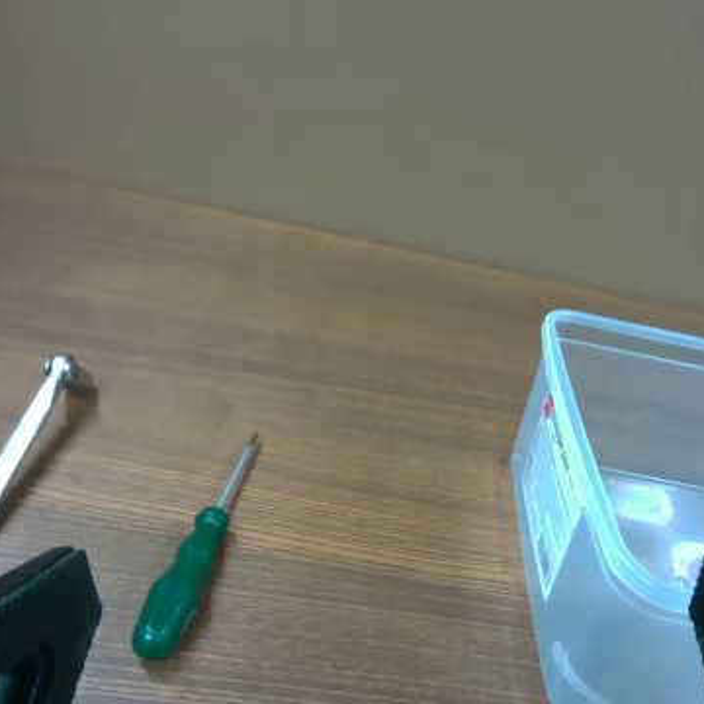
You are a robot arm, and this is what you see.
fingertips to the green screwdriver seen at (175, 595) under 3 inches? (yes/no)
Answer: No.
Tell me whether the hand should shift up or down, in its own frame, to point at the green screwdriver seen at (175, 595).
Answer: Down.
